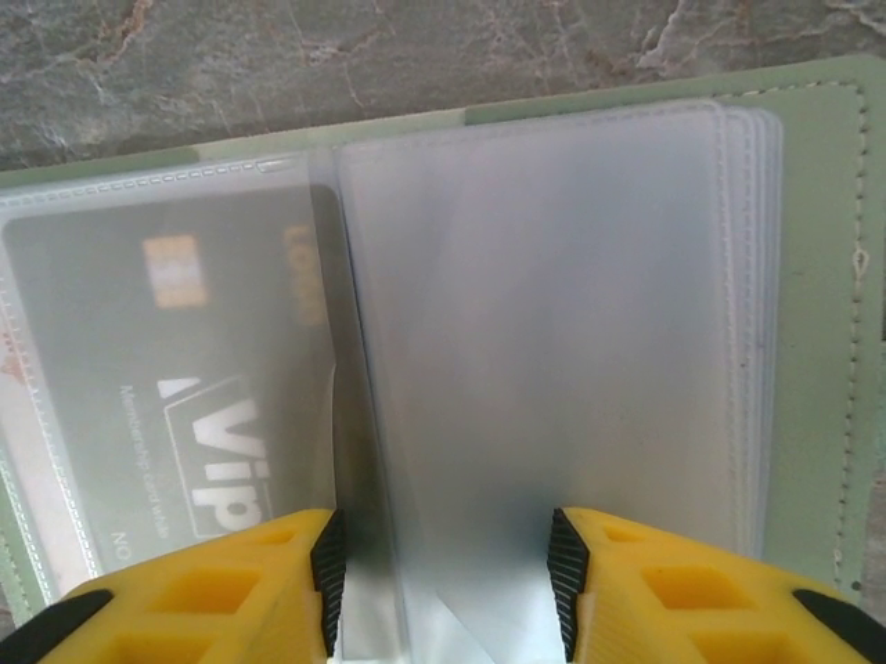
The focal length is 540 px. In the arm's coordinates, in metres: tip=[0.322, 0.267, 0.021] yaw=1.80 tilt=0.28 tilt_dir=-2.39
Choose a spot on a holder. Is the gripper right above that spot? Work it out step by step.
Holder: pixel (817, 275)
Spot straight below the gripper: (451, 528)
Gap right in the image ≈ 0.057 m
Gap up in the image ≈ 0.044 m
Image right, in the arm's axes = (cos(yaw), sin(yaw)) = (cos(1.80), sin(1.80)) = (-0.227, 0.974)
Image up, in the arm's axes = (-sin(yaw), cos(yaw)) = (-0.974, -0.227)
Move = gap right × image right + gap up × image up = 0.057 × (-0.227, 0.974) + 0.044 × (-0.974, -0.227) = (-0.056, 0.046) m
Target = tip + move = (0.322, 0.267) + (-0.056, 0.046) = (0.266, 0.313) m
Length of the move = √((-0.056)² + 0.046²) = 0.072 m
Lined up (within 0.02 m)? 0.072 ≥ 0.02, so no
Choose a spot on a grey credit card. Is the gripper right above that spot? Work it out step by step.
Grey credit card: pixel (180, 403)
Spot straight below the gripper: (451, 528)
Gap right in the image ≈ -0.048 m
Gap up in the image ≈ 0.020 m
Image right, in the arm's axes = (cos(yaw), sin(yaw)) = (cos(1.80), sin(1.80)) = (-0.227, 0.974)
Image up, in the arm's axes = (-sin(yaw), cos(yaw)) = (-0.974, -0.227)
Move = gap right × image right + gap up × image up = -0.048 × (-0.227, 0.974) + 0.020 × (-0.974, -0.227) = (-0.009, -0.051) m
Target = tip + move = (0.322, 0.267) + (-0.009, -0.051) = (0.313, 0.216) m
Length of the move = √((-0.009)² + (-0.051)²) = 0.052 m
Lined up (within 0.02 m)? 0.052 ≥ 0.02, so no
